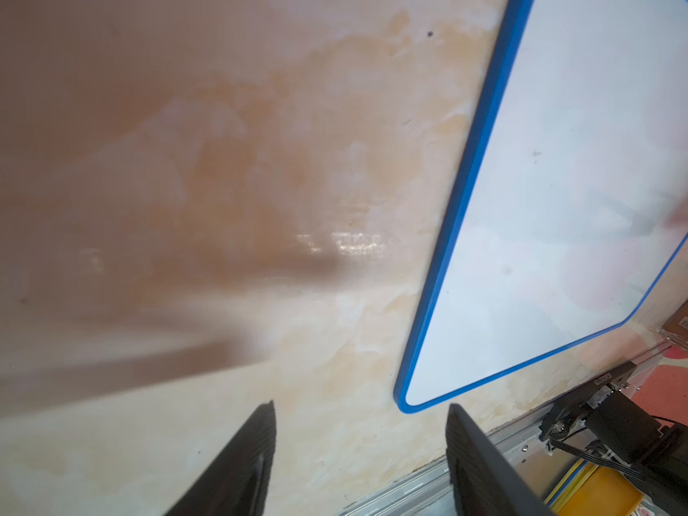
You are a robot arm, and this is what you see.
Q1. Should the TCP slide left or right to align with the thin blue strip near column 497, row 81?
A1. right

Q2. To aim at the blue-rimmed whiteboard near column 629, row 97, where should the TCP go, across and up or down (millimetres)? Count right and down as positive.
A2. (+120, -88)

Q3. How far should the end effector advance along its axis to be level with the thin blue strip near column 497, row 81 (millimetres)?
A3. 46

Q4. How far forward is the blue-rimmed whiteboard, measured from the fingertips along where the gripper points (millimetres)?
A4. 82

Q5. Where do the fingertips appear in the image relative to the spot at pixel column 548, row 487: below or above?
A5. above

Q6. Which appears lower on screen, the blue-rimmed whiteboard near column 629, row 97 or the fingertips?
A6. the fingertips

